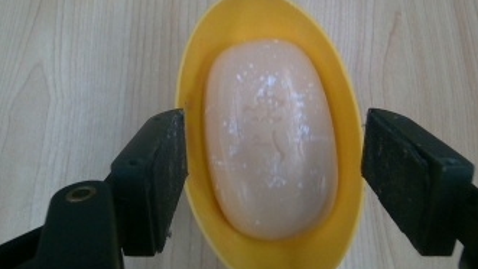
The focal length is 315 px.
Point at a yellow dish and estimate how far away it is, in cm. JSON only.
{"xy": [271, 260], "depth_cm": 12.5}
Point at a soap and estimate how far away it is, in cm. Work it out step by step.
Pixel: (272, 138)
Edges: (256, 41), (284, 237)
Apparent size = sqrt((284 - 256)^2 + (237 - 41)^2) = 198 px
Real size: about 8.6 cm
Distance = focal length * real size / apparent size = 315 * 8.6 / 198 = 13.7 cm
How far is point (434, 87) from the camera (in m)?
0.190
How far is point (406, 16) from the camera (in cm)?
20.0
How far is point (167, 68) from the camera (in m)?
0.189
